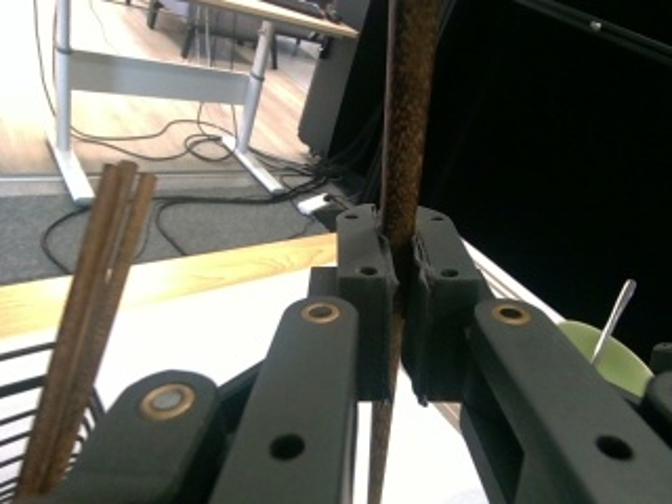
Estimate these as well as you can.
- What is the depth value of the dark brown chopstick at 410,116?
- 8.2 cm
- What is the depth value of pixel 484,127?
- 156.5 cm
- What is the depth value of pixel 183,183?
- 187.8 cm
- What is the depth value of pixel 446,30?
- 149.7 cm
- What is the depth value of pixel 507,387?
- 6.2 cm
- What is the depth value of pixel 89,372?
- 19.8 cm
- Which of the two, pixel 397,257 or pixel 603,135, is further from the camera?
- Pixel 603,135
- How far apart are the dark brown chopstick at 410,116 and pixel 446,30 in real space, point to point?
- 162.6 cm
